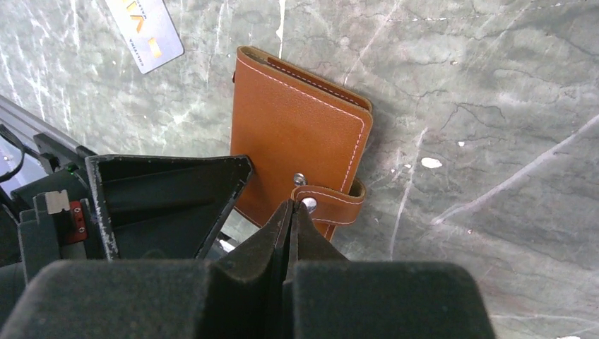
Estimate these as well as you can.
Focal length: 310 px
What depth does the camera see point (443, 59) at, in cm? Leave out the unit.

11.5

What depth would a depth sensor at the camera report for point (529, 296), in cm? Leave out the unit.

14.1

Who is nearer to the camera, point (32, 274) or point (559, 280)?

point (32, 274)

